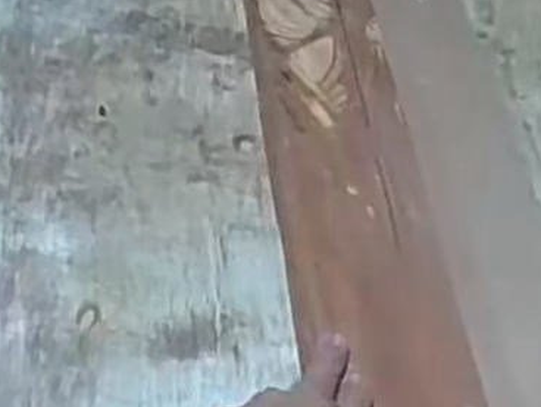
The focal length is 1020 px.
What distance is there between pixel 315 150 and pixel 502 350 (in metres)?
0.18

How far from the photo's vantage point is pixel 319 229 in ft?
2.15

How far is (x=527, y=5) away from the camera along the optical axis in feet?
2.85

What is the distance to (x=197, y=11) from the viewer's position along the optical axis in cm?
86.5

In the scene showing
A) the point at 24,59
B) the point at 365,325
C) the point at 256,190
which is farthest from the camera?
the point at 24,59

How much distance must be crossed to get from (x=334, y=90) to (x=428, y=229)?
0.14m

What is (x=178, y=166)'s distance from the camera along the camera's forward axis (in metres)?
0.75

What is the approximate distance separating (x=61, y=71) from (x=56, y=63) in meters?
0.01

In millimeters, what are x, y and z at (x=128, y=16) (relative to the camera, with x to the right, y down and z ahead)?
(-120, -158, 860)

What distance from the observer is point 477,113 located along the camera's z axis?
0.77 meters

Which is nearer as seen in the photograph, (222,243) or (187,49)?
(222,243)

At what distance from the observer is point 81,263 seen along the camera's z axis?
69.3 cm

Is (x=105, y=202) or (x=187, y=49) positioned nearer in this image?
(x=105, y=202)

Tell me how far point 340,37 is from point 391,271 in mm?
217

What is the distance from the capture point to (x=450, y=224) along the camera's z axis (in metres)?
0.68

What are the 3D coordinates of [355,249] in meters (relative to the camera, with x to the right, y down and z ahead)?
(0.053, 0.029, 0.647)

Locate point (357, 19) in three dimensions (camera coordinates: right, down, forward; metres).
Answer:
(0.067, -0.141, 0.787)

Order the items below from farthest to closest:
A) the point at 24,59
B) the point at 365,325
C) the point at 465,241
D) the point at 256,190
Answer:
the point at 24,59 → the point at 256,190 → the point at 465,241 → the point at 365,325

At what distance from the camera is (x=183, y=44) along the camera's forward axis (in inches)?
32.93

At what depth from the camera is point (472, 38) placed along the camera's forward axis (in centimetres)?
82.5

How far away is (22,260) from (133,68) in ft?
0.65

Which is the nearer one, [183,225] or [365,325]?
[365,325]

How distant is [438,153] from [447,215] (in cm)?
5.5
